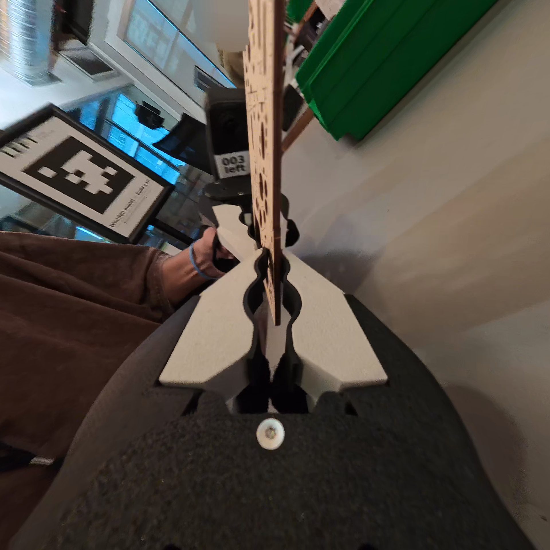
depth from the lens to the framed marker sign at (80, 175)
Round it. It's roughly 0.53 meters from the lens.
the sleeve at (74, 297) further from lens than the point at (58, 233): no
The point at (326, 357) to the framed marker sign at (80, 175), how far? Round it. Approximately 0.70 meters.
